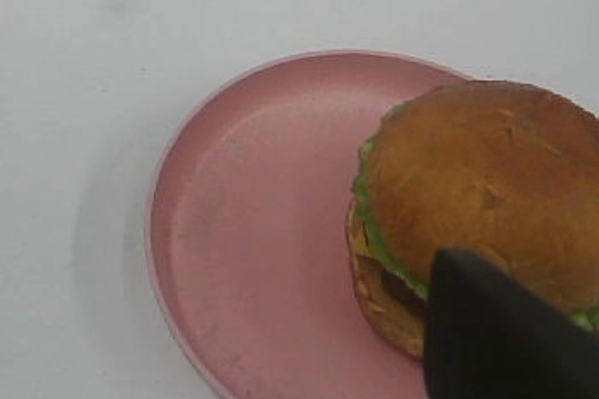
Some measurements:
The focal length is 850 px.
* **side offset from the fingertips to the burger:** 11.2 centimeters right
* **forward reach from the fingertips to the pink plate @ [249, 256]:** 22.8 centimeters
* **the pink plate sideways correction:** 3.6 centimeters right
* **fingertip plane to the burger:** 15.8 centimeters
